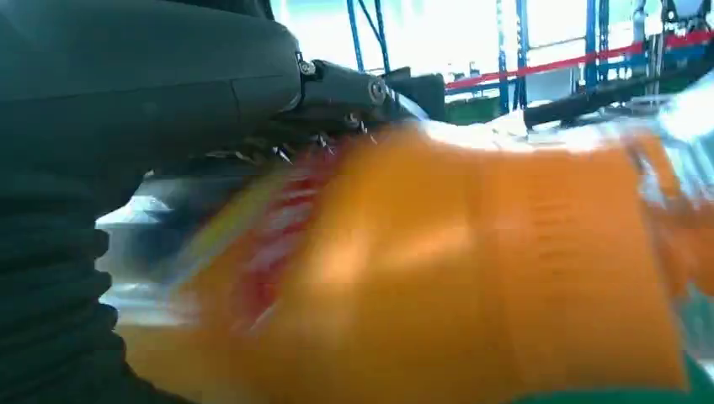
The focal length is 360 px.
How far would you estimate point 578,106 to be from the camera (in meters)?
0.723

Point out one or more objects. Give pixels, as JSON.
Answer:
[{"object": "bottle", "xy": [471, 269]}]
